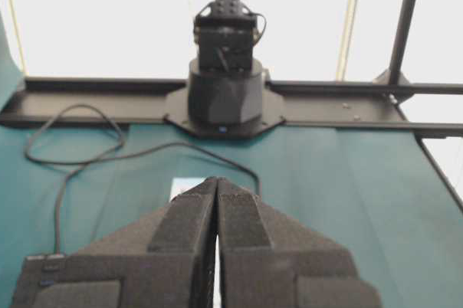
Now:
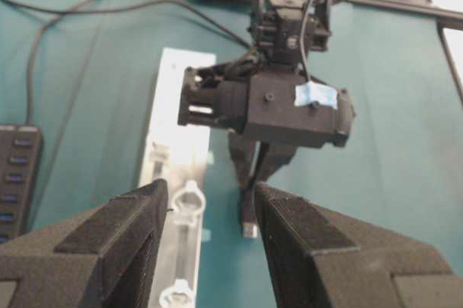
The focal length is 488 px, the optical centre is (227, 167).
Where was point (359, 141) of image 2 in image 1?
[361, 236]
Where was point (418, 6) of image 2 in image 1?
[395, 123]
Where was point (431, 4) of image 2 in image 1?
[406, 121]
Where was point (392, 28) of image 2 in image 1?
[375, 143]
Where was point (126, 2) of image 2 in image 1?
[138, 150]
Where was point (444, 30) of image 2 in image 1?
[423, 140]
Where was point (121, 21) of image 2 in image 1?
[135, 165]
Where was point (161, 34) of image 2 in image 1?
[170, 171]
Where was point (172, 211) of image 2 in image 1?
hidden
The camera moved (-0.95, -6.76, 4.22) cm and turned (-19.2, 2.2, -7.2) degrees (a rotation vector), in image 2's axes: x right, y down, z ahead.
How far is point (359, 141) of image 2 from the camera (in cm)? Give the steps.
Same point in image 1: (361, 236)
Lens distortion: small
Corrected for the turn = (361, 236) rotated by (19.2, -2.2, 7.2) degrees = (342, 87)
Shift in y = 87 - 141 = -54 px
Pixels from centre = 87 - 167 = -80 px
Depth = (focal length * move down - pixels from centre * move ahead) / shift = (488 * (-6.76) - (-80) * 4.22) / (-54) = (-3298.88 - (-337.6)) / (-54) = -2961.28 / (-54) = 54.8 cm
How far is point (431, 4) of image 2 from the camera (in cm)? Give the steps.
Same point in image 1: (406, 121)
Lens distortion: small
Corrected for the turn = (406, 121) rotated by (19.2, -2.2, 7.2) degrees = (415, -29)
Shift in y = -29 - 4 = -33 px
Pixels from centre = -29 - 167 = -196 px
Depth = (focal length * move down - pixels from centre * move ahead) / shift = (488 * (-6.76) - (-196) * 4.22) / (-33) = (-3298.88 - (-827.12)) / (-33) = -2471.76 / (-33) = 74.9 cm
